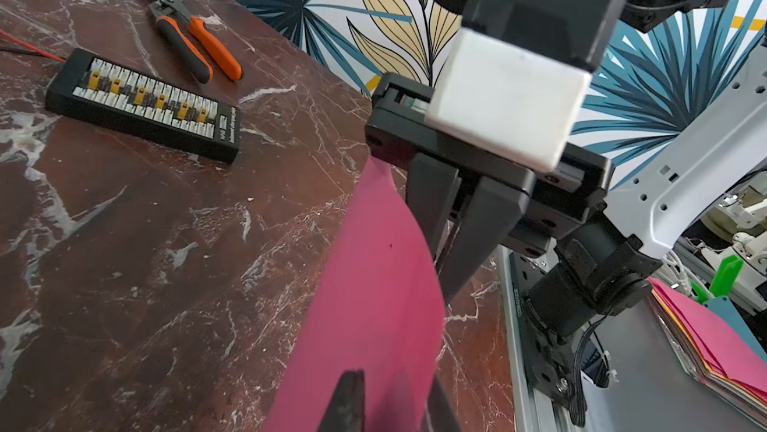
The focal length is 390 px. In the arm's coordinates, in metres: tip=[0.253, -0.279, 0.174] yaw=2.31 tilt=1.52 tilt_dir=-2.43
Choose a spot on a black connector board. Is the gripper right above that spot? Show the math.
Black connector board: at (146, 104)
Going straight down, the gripper lands at: (386, 383)
Error right in the picture ≈ -0.158 m
Error up in the picture ≈ 0.260 m
Picture right, in the arm's axes = (cos(yaw), sin(yaw)) = (cos(2.31), sin(2.31)) = (-0.674, 0.739)
Picture up, in the arm's axes = (-sin(yaw), cos(yaw)) = (-0.739, -0.674)
Move = error right × picture right + error up × picture up = -0.158 × (-0.674, 0.739) + 0.260 × (-0.739, -0.674) = (-0.086, -0.292) m
New position = tip + move = (0.253, -0.279) + (-0.086, -0.292) = (0.167, -0.571) m
Length of the move = √((-0.086)² + (-0.292)²) = 0.304 m
Lined up (within 0.02 m)? 0.304 ≥ 0.02, so no
